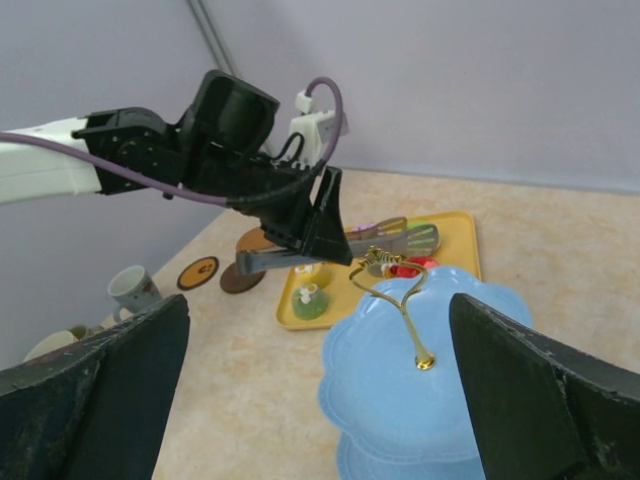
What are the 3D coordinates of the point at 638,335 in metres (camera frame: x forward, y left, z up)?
(0.475, -0.356, -0.107)

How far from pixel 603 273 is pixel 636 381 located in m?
0.564

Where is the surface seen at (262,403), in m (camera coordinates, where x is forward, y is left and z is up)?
(0.578, 0.075, -0.216)

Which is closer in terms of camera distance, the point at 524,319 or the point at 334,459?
the point at 524,319

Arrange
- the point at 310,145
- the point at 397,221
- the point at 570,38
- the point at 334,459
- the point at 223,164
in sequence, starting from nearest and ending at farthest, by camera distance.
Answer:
1. the point at 223,164
2. the point at 310,145
3. the point at 334,459
4. the point at 570,38
5. the point at 397,221

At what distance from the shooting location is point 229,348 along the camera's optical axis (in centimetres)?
67.7

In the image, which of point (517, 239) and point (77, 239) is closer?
point (517, 239)

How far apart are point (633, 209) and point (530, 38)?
287 mm

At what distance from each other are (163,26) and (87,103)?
22.9 centimetres

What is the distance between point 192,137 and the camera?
1.291 feet

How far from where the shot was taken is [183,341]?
14.2 centimetres

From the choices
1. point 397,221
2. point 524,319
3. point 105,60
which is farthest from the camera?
point 105,60

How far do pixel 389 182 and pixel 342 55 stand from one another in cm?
25.8

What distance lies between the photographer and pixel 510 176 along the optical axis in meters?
0.766

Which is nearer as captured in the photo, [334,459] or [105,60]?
[334,459]

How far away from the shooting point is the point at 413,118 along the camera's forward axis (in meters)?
0.817

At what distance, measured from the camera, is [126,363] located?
0.099 meters

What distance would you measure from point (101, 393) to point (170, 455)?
0.557 metres

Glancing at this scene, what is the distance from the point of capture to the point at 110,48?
825 mm

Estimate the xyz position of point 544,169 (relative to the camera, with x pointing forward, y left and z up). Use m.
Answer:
(0.728, -0.379, 0.119)

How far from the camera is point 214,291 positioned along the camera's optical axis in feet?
2.618

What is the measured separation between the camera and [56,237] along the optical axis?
808 millimetres

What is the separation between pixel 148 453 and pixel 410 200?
0.743 metres
